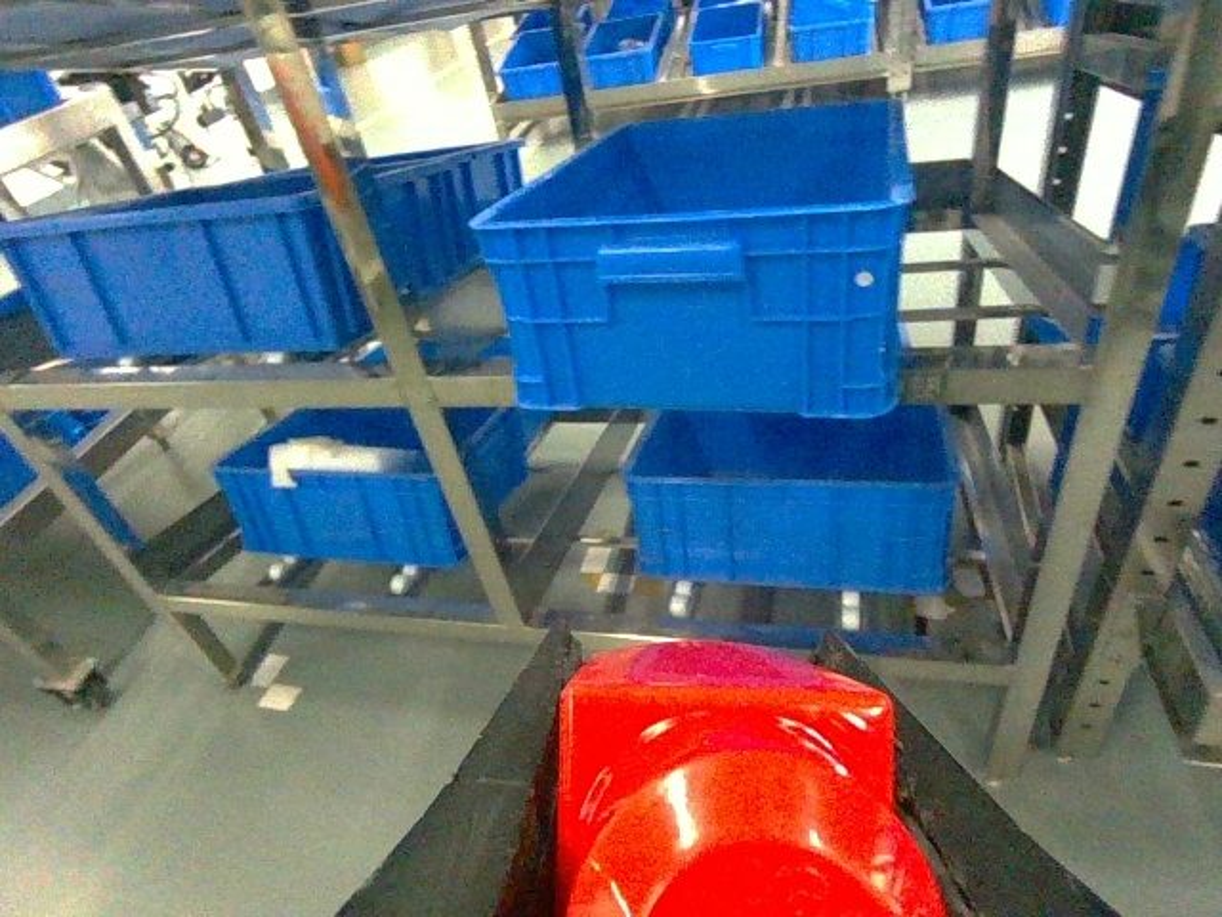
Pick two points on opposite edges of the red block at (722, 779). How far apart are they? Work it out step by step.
Actual span ~ 3.1 cm
Edge pixels: (560, 779), (892, 779)
Apparent span = 892 - 560 = 332 px
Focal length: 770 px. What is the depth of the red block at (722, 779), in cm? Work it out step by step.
Depth = focal length * actual span / apparent span = 770 * 3.1 / 332 = 7.2 cm
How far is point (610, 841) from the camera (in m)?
0.06
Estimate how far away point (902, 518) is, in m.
0.94
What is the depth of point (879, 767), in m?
0.07
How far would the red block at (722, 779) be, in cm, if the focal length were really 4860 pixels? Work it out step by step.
Depth = focal length * actual span / apparent span = 4860 * 3.1 / 332 = 45.4 cm
